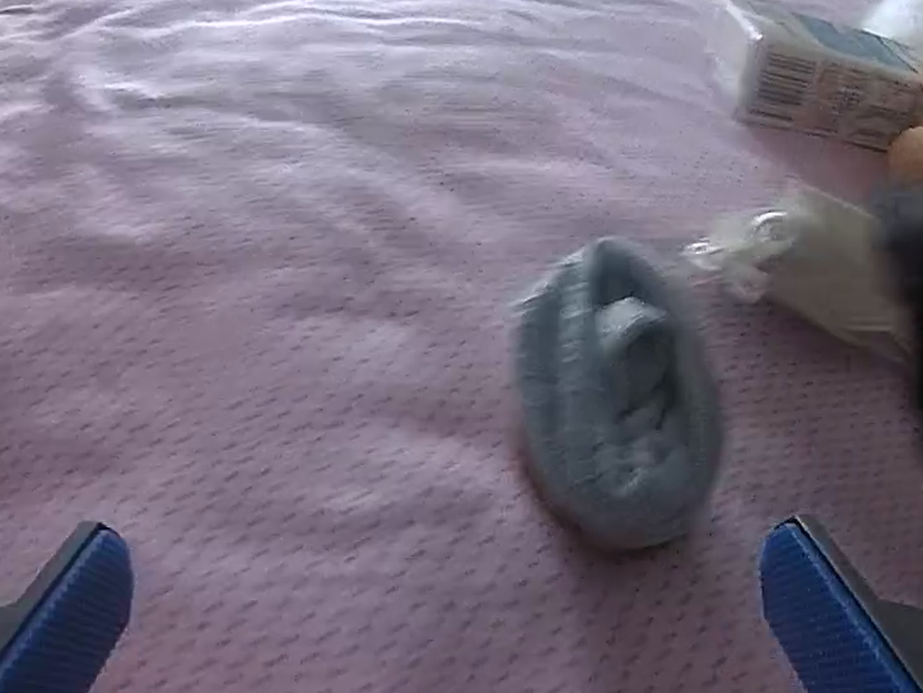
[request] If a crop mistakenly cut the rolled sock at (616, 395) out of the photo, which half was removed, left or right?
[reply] right
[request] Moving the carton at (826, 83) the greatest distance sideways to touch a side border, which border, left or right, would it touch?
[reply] left
